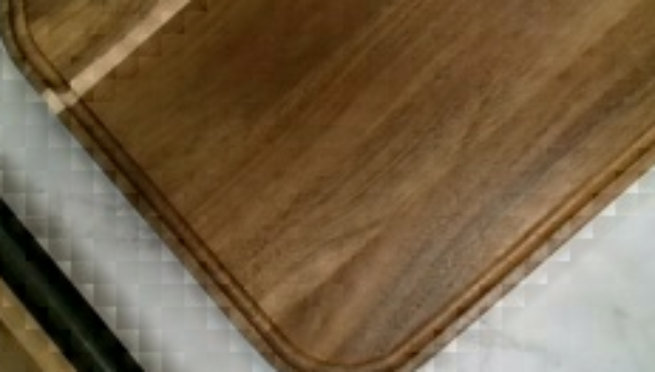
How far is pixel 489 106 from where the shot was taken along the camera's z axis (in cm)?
44.5

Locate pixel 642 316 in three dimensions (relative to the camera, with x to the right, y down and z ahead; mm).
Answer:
(160, 66, 446)

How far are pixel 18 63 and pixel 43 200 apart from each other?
75 millimetres

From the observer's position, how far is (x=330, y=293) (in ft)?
1.467

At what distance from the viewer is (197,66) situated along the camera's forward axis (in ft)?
1.516

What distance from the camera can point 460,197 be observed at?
1.456 ft

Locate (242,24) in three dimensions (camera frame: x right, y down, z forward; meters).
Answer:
(-0.045, -0.086, 0.461)

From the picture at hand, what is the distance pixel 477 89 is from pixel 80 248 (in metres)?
0.227

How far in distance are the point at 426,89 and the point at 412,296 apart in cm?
10.6

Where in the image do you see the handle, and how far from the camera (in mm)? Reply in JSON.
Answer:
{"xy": [15, 262], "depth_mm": 386}

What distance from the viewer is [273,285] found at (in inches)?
17.74

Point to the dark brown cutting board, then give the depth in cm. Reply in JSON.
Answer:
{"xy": [412, 117], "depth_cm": 44.9}

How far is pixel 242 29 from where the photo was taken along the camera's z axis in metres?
0.461

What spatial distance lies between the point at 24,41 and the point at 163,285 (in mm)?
153

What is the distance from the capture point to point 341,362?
0.444 meters

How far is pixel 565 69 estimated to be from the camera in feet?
1.452
